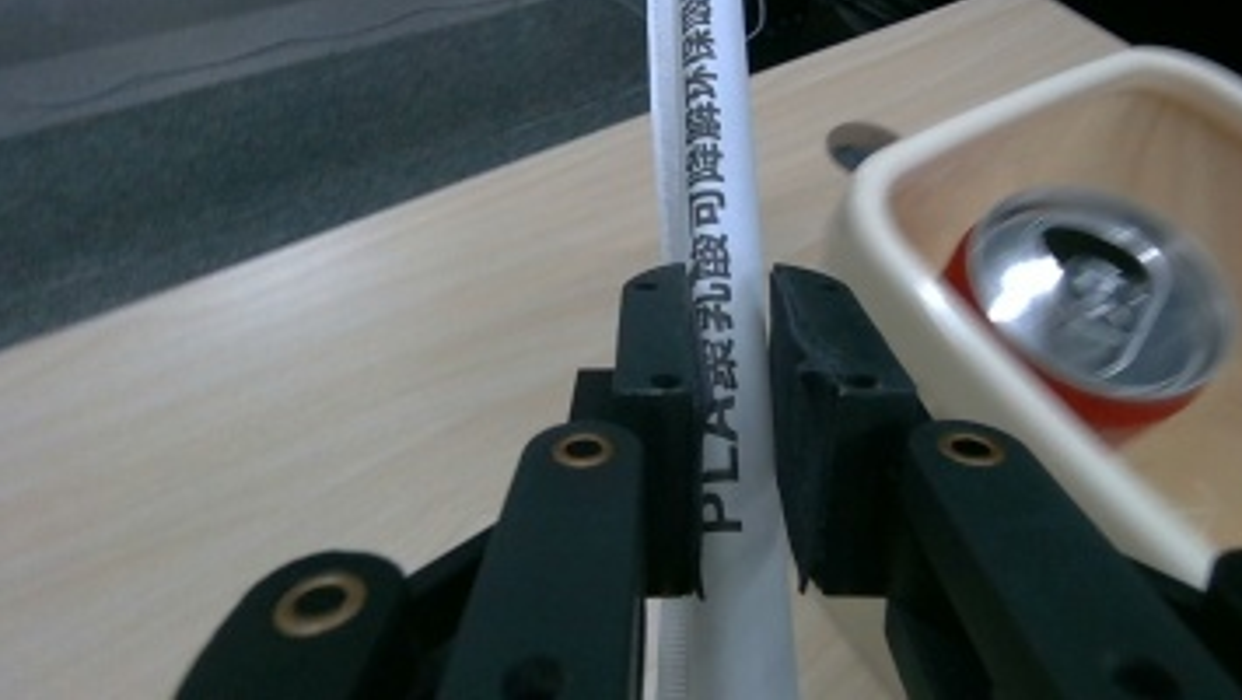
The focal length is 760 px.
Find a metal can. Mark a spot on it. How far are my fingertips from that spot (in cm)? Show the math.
Where the fingertips would meet: at (736, 331), depth: about 11.4 cm
Metal can: at (1089, 285), depth: about 16.0 cm
Forward = object depth - fingertip depth = 16.0 - 11.4 = 4.6 cm
Right of the fingertips: about 7.9 cm
Down from the fingertips: about -0.7 cm
Total distance = sqrt(forward^2 + right^2 + down^2) = sqrt(4.6^2 + 7.9^2 + (-0.7)^2) = 9.2 cm
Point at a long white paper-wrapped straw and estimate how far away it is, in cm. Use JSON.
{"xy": [725, 659], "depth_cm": 8.4}
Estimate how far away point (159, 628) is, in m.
0.236
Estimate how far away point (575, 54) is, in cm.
153.2
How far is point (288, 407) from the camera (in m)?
0.287
